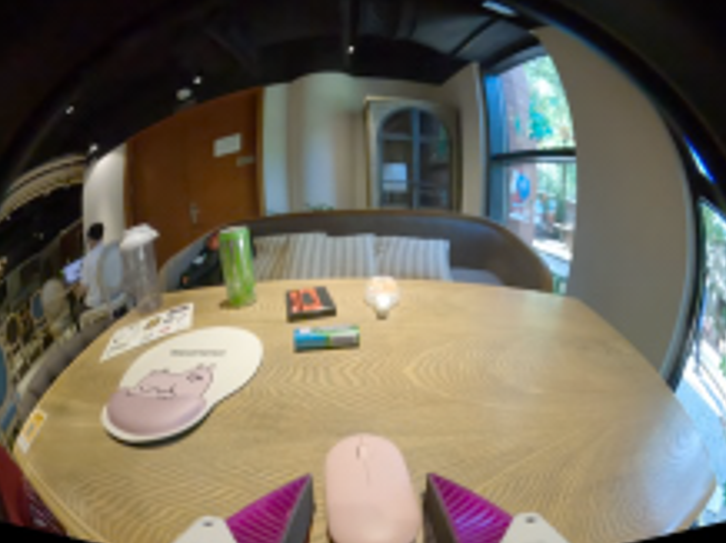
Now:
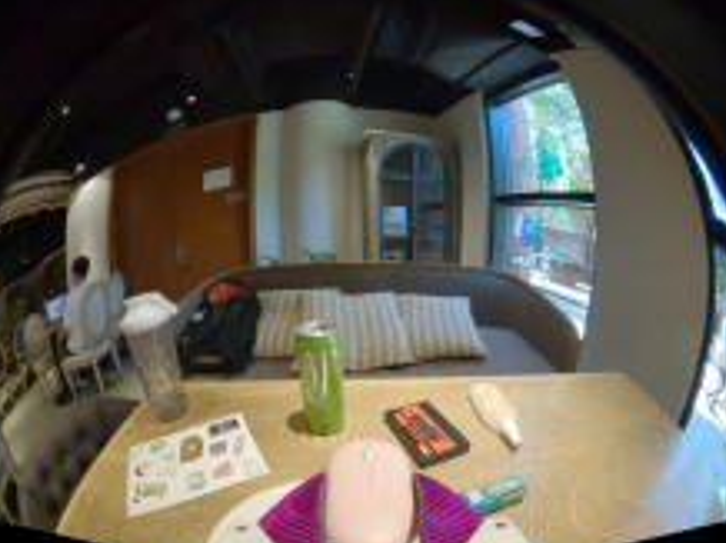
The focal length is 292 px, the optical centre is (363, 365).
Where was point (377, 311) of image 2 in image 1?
[354, 250]
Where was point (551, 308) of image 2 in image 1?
[526, 250]
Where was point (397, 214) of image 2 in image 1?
[397, 171]
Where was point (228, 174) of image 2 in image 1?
[237, 141]
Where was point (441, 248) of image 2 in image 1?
[445, 203]
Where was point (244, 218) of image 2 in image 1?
[254, 179]
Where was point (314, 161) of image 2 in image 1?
[319, 125]
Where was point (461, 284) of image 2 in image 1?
[441, 229]
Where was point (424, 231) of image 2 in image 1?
[428, 188]
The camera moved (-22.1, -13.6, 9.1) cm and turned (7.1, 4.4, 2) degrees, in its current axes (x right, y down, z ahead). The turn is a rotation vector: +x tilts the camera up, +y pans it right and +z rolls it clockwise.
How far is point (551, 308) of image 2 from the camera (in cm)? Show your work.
In image 1: (526, 250)
Lens distortion: too large to triangulate
Depth ≈ 108.7 cm
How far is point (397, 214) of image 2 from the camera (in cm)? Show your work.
In image 1: (397, 171)
Lens distortion: too large to triangulate
Depth ≈ 223.4 cm
